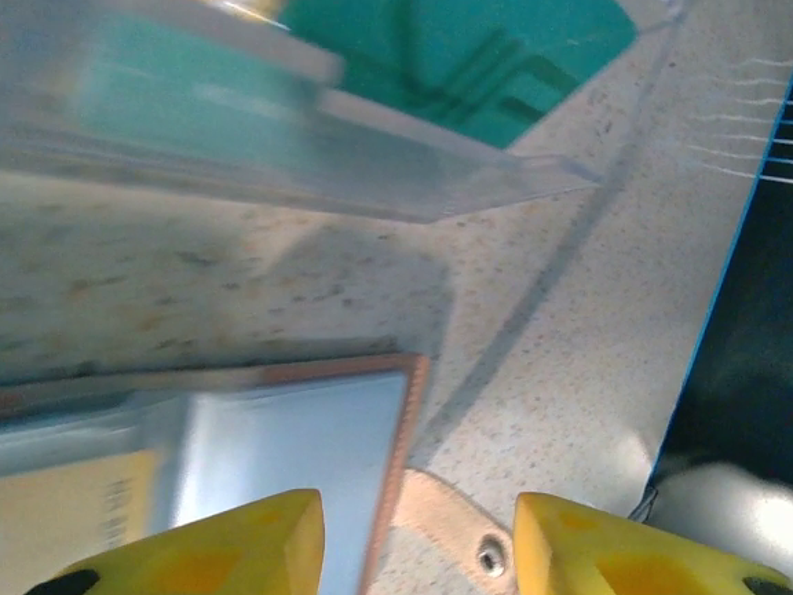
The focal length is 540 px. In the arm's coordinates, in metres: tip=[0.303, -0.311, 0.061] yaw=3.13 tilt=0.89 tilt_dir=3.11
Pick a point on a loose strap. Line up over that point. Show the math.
Loose strap: pixel (452, 530)
Spot straight below the gripper: (279, 430)
Error right in the picture ≈ 0.045 m
Error up in the picture ≈ -0.059 m
Picture right, in the arm's axes = (cos(yaw), sin(yaw)) = (cos(3.13), sin(3.13)) = (-1.000, 0.012)
Picture up, in the arm's axes = (-sin(yaw), cos(yaw)) = (-0.012, -1.000)
Move = error right × picture right + error up × picture up = 0.045 × (-1.000, 0.012) + (-0.059) × (-0.012, -1.000) = (-0.044, 0.060) m
New position = tip + move = (0.303, -0.311) + (-0.044, 0.060) = (0.259, -0.251) m
Length of the move = √((-0.044)² + 0.060²) = 0.074 m
Lined up already (within 0.02 m)? 0.074 ≥ 0.02, so no
